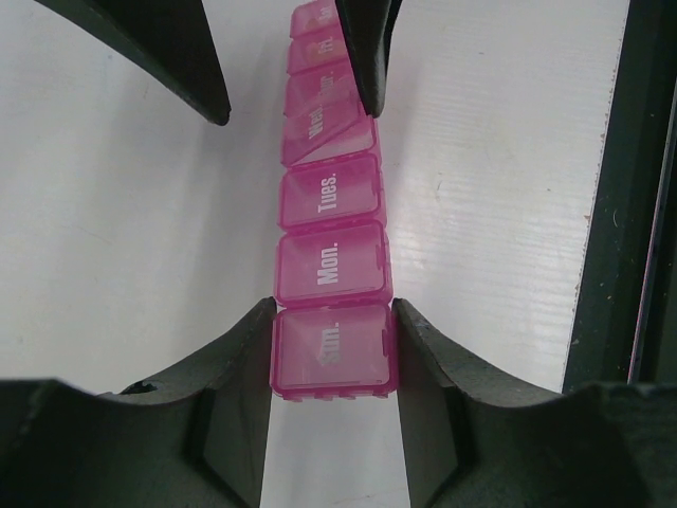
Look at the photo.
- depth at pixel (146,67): 0.138 m
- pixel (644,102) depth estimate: 0.219 m
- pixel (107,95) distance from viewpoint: 0.258 m
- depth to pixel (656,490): 0.030 m
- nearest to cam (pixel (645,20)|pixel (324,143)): pixel (324,143)
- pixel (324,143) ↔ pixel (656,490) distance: 0.147 m
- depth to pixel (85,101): 0.260 m
